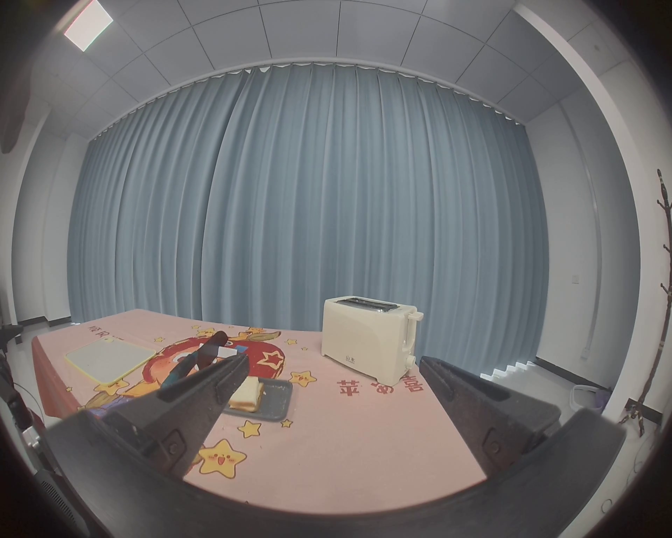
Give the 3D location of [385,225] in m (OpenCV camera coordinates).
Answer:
(0.314, -0.281, 1.133)

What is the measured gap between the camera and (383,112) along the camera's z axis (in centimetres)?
109.8

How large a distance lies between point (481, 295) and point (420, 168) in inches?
42.19

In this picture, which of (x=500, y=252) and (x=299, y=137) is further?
(x=500, y=252)

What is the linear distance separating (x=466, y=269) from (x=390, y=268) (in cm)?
61.4

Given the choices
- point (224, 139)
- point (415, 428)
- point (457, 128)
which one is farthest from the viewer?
point (457, 128)

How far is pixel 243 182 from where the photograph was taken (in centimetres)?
108.1

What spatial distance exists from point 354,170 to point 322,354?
110.7 centimetres

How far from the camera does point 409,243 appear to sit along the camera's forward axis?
114.6 centimetres

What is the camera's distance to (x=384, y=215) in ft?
3.707

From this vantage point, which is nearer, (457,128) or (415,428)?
(415,428)

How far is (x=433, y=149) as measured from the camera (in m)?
1.126

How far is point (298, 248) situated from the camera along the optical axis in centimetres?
112.4

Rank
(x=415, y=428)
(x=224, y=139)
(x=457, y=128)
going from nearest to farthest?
(x=415, y=428) → (x=224, y=139) → (x=457, y=128)

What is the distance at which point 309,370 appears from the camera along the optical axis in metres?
0.397

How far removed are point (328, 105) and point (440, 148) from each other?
0.932 metres

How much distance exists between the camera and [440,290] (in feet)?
3.838

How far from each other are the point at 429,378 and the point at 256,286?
118.2 cm

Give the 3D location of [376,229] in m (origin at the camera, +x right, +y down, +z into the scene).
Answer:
(0.255, -0.254, 1.144)

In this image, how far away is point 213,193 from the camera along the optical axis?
3.453 feet

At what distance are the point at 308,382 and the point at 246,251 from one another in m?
1.030

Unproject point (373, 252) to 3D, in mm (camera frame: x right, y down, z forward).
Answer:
(237, -112, 1155)
